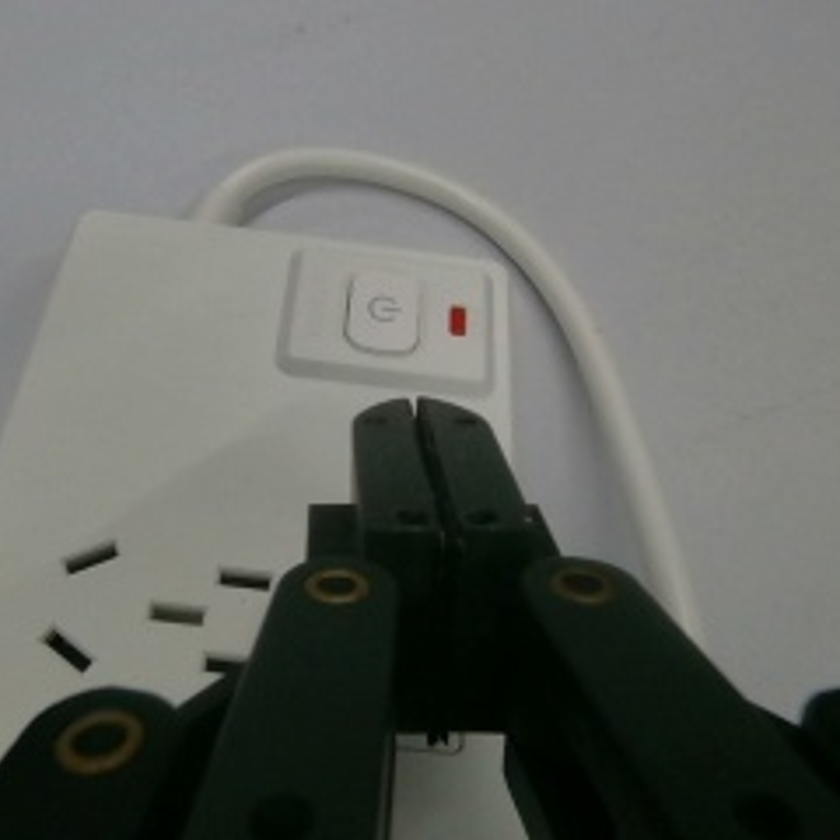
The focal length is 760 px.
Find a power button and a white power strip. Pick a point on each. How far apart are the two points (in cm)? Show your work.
Power button: pixel (383, 306), depth ~ 14.0 cm
White power strip: pixel (229, 334), depth ~ 13.6 cm
Gap in the image plane ~ 2.8 cm
Depth gap = 14.0 - 13.6 = 0.4 cm
Distance = sqrt(gap in the image plane**2 + depth gap**2) = sqrt(2.8**2 + 0.4**2) = 2.8 cm
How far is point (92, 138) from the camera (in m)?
0.190
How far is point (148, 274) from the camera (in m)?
0.141
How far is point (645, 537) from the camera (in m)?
0.150
